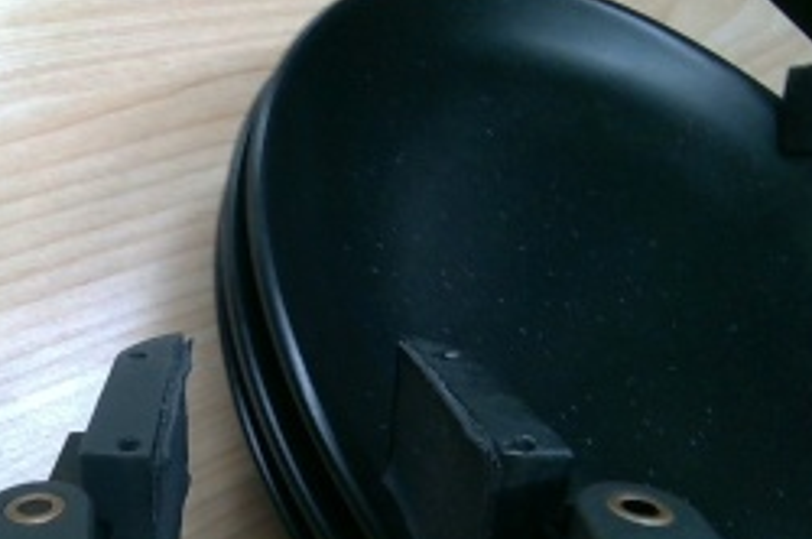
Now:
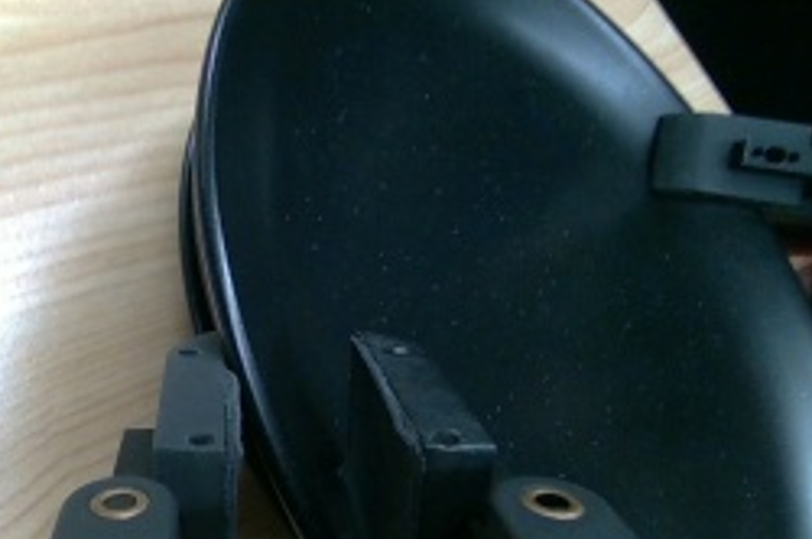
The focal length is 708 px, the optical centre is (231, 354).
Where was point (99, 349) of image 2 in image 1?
hidden
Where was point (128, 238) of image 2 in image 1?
[171, 310]
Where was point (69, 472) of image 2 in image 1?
out of view
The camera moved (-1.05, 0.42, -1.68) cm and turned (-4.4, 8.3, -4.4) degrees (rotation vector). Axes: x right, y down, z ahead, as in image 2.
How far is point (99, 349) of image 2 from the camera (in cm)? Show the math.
In image 1: hidden, so can't triangulate
Depth by eye ~ 16.2 cm
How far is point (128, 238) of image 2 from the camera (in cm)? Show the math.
In image 1: (171, 310)
Lens distortion: small
Without the rotation = (171, 310) rotated by (4.4, -8.3, 4.4) degrees = (71, 245)
Shift in x = 71 - 128 = -57 px
Pixels from centre = 71 - 231 = -160 px
Depth = (focal length * move right - pixels from centre * move ahead) / shift = (708 * (-1.05) - (-160) * (-1.68)) / (-57) = (-743.4 - 268.8) / (-57) = -1012.2 / (-57) = 17.8 cm
